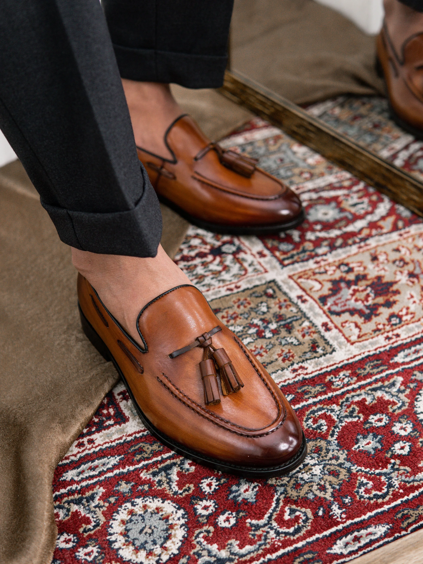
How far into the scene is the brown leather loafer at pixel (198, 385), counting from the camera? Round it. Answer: 67cm.
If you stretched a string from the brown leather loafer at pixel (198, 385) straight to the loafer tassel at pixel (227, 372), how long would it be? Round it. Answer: 3cm.
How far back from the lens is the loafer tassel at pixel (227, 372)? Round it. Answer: 66cm.
